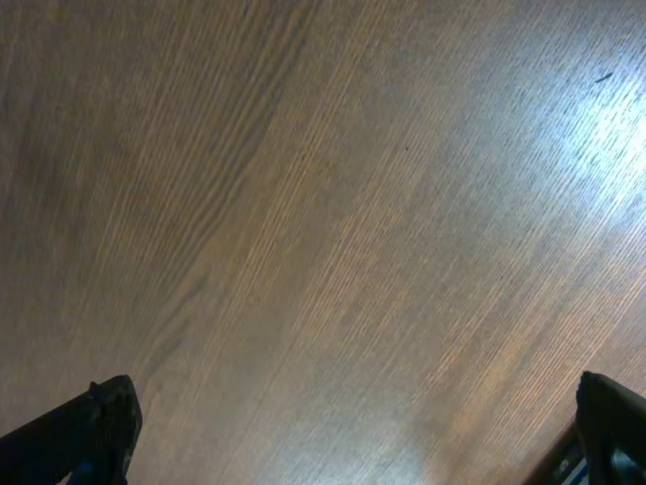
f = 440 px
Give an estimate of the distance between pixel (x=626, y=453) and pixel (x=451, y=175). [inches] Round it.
about 9 inches
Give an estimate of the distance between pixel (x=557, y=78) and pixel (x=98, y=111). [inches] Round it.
about 11 inches
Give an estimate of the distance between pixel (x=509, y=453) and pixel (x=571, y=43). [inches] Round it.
about 12 inches
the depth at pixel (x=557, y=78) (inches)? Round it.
about 10 inches
